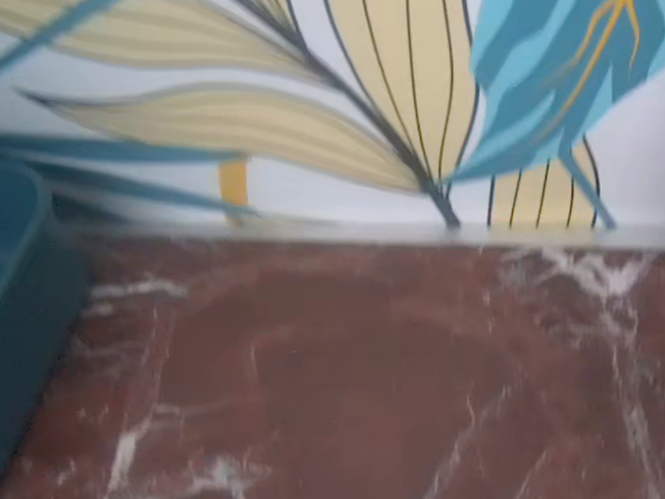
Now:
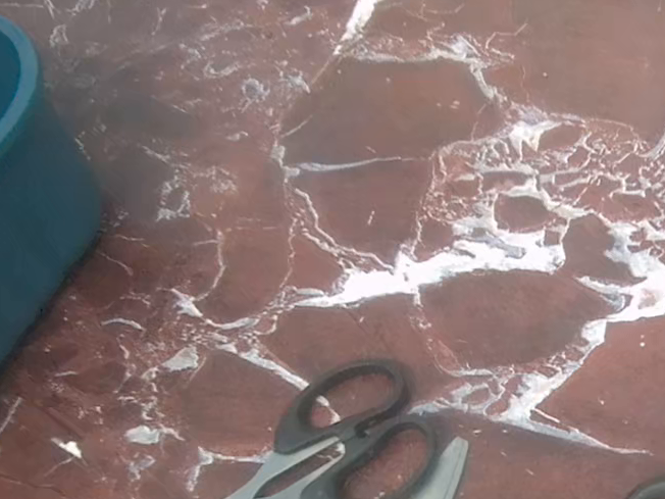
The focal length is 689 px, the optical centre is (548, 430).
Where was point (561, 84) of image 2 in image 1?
[316, 489]
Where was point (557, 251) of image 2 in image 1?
out of view
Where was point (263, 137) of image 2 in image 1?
out of view
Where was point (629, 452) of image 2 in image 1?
out of view
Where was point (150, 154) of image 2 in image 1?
out of view
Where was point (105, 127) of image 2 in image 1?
out of view
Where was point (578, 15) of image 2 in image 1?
[323, 410]
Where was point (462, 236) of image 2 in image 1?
out of view
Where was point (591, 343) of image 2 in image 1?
out of view
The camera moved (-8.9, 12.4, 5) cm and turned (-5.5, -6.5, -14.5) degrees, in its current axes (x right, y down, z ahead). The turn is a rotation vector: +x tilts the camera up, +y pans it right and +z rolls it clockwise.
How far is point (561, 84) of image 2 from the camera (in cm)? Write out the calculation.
Same point in image 1: (316, 489)
Lens distortion: small, but non-square pixels can throw off triangulation
Depth ≈ 33.5 cm
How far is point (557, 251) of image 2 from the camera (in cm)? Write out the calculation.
Same point in image 1: out of view, so can't triangulate
Depth ≈ 29.1 cm
